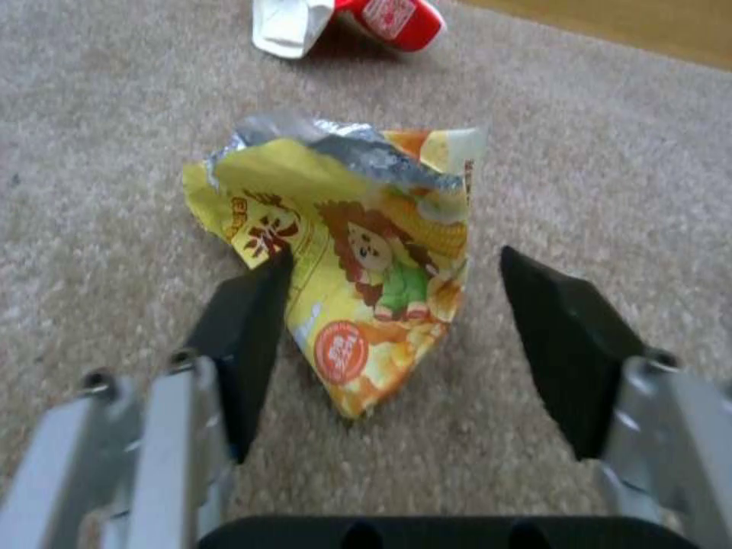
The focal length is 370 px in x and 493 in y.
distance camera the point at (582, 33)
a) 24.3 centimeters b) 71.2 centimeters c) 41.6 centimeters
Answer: c) 41.6 centimeters
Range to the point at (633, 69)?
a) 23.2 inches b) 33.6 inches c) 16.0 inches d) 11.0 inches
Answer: c) 16.0 inches
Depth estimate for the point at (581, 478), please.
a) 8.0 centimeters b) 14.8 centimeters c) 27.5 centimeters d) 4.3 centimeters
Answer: b) 14.8 centimeters
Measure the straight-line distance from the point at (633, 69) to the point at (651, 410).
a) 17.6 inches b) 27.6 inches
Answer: a) 17.6 inches
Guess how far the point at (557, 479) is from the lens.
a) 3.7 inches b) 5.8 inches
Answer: b) 5.8 inches
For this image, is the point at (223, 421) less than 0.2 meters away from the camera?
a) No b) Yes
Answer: b) Yes
